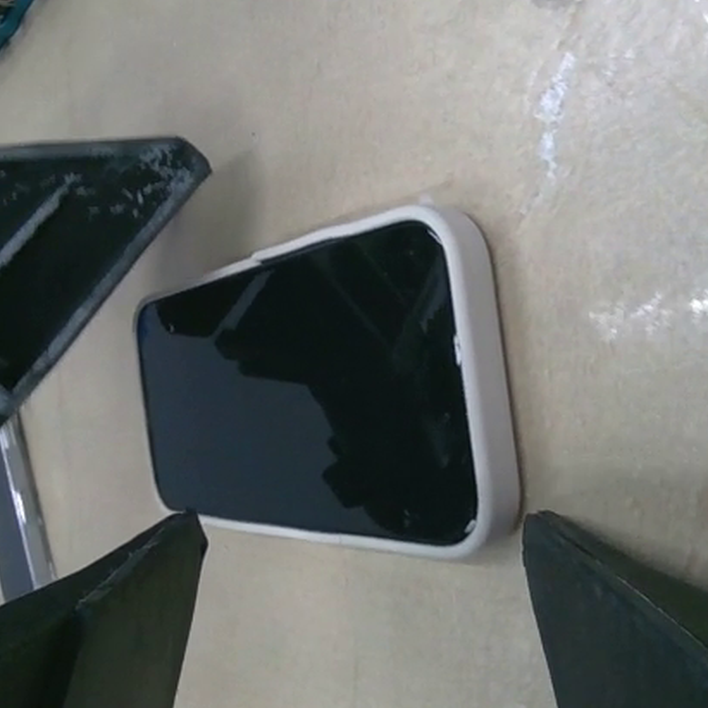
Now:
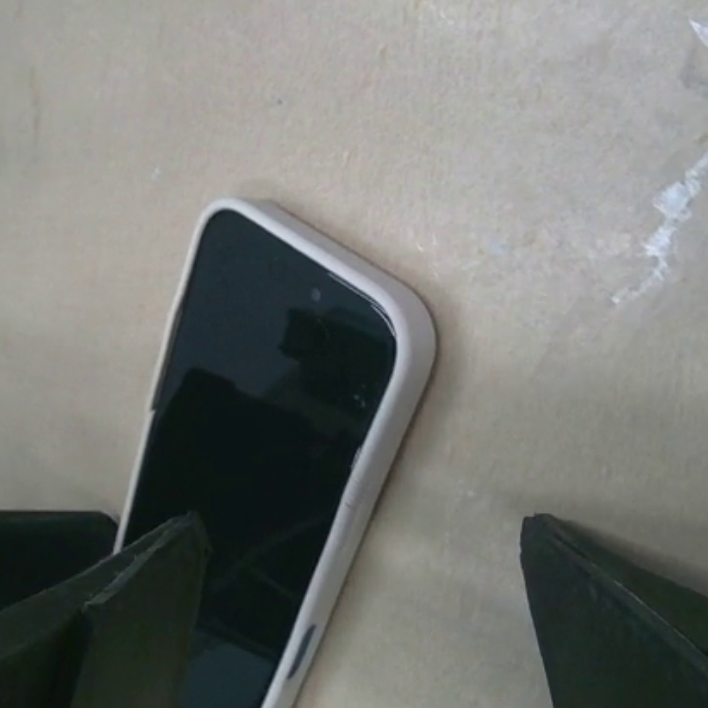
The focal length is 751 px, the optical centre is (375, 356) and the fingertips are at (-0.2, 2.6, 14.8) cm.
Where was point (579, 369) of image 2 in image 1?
[519, 276]
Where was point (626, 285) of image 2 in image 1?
[528, 194]
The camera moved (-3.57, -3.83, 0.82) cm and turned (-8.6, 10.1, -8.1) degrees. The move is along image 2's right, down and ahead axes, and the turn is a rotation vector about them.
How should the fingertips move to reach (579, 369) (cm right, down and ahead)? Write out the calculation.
Match in image 1: (519, 276)
Lens distortion: small
Corrected for the turn = (519, 276) rotated by (8.6, -10.1, 8.1) degrees = (405, 174)
Disparity in y = 174 - 369 = -195 px
Pixels from centre = 174 - 356 = -182 px
Depth = (focal length · move down - pixels from centre · move ahead) / disparity = (751 · (-3.83) - (-182) · 0.82) / (-195) = (-2876.33 - (-149.24)) / (-195) = -2727.09 / (-195) = 14.0 cm
Right of the camera = (x - centre x) · depth / focal length = (579 - 375) · 14.0 / 751 = 3.8 cm
Down from the camera = (y - centre y) · depth / focal length = (369 - 356) · 14.0 / 751 = 0.2 cm
From the fingertips = (right, down, depth) - fingertips = (3.8, 0.2, 14.0) - (-0.2, 2.6, 14.8) = (4.0, -2.4, -0.8) cm
Between the fingers? no
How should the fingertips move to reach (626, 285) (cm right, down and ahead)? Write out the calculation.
Match in image 1: (528, 194)
Lens distortion: small
Corrected for the turn = (528, 194) rotated by (8.6, -10.1, 8.1) degrees = (427, 91)
Disparity in x = 427 - 626 = -199 px
Pixels from centre = 427 - 375 = 52 px
Depth = (focal length · move right - pixels from centre · move ahead) / disparity = (751 · (-3.57) - 52 · 0.82) / (-199) = (-2681.07 - 42.64) / (-199) = -2723.71 / (-199) = 13.7 cm
Right of the camera = (x - centre x) · depth / focal length = (626 - 375) · 13.7 / 751 = 4.6 cm
Down from the camera = (y - centre y) · depth / focal length = (285 - 356) · 13.7 / 751 = -1.3 cm
From the fingertips = (right, down, depth) - fingertips = (4.6, -1.3, 13.7) - (-0.2, 2.6, 14.8) = (4.8, -3.9, -1.1) cm
Between the fingers? no
